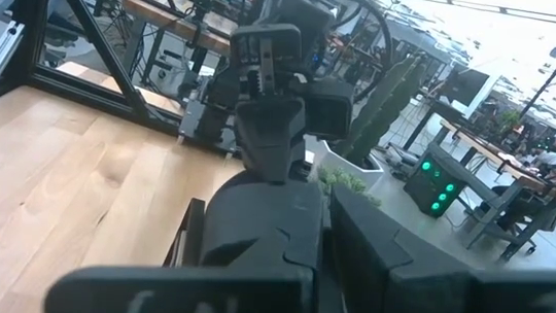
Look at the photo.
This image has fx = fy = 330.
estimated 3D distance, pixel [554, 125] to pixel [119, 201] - 16.4 feet.
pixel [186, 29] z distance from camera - 5.9 feet.
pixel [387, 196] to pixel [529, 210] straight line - 4.9 feet.
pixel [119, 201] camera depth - 1.6 feet.
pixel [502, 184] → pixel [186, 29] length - 11.7 feet.
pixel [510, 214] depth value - 11.6 feet.
